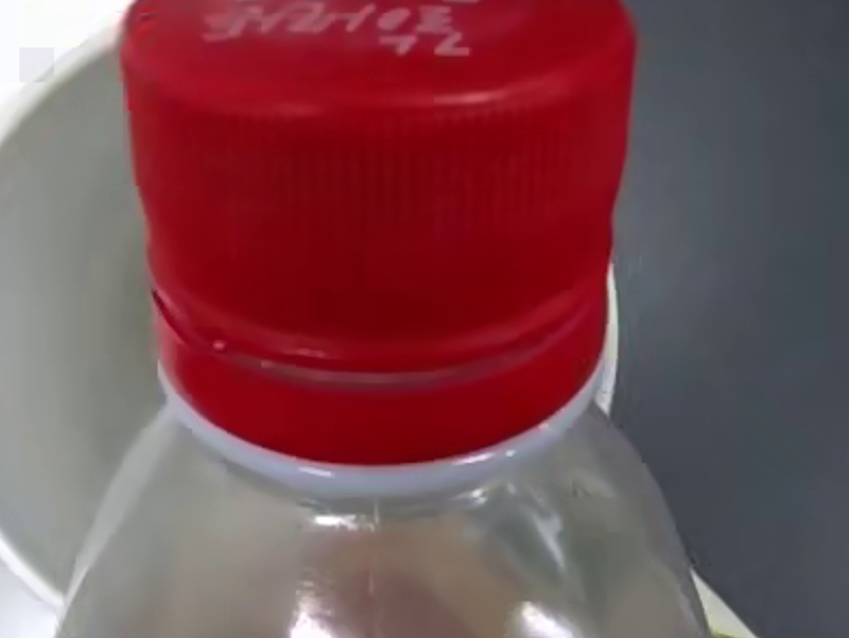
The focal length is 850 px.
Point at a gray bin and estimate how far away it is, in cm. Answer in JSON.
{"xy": [1, 340], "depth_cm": 28.3}
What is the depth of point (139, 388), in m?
0.400
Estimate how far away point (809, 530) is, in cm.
114.0
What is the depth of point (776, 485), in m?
1.152
